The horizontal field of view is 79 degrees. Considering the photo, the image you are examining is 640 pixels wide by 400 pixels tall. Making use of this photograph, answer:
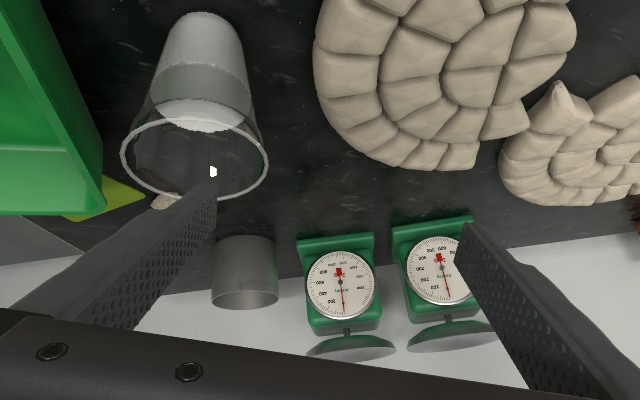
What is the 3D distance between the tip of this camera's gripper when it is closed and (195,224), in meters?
0.07

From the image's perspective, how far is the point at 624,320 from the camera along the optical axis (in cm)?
76.6

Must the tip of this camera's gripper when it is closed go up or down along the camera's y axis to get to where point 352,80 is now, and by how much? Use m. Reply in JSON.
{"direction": "up", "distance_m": 0.113}

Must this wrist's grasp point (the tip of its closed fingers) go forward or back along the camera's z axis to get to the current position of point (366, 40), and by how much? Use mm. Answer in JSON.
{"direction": "forward", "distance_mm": 88}

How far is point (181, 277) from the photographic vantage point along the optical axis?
77.3 cm

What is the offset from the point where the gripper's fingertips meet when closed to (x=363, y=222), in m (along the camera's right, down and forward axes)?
(0.062, 0.024, 0.432)

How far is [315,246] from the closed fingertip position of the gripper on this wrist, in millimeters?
463

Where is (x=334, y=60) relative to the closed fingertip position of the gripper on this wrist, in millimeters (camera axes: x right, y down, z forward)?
(2, -126, 109)

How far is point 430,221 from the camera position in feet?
2.15

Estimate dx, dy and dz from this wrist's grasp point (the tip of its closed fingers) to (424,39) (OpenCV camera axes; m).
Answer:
(0.073, -0.140, 0.101)

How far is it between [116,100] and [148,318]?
0.66 metres

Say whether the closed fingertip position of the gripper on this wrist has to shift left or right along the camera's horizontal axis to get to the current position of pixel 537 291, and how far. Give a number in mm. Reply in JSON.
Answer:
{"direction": "right", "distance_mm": 68}

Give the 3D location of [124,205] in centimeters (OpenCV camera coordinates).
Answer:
(-26.1, 0.7, 52.2)

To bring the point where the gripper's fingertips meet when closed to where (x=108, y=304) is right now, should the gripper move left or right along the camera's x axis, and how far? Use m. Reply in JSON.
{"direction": "left", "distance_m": 0.067}

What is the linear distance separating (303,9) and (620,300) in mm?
856

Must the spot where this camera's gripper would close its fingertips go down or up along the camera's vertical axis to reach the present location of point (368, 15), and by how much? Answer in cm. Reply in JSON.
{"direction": "up", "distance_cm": 14.5}

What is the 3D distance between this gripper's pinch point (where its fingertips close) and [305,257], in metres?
0.48

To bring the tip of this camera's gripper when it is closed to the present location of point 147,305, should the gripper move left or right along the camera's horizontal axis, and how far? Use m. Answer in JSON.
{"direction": "left", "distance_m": 0.069}

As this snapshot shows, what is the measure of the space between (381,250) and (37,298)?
0.69 meters

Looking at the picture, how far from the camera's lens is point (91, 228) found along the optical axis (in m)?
0.57
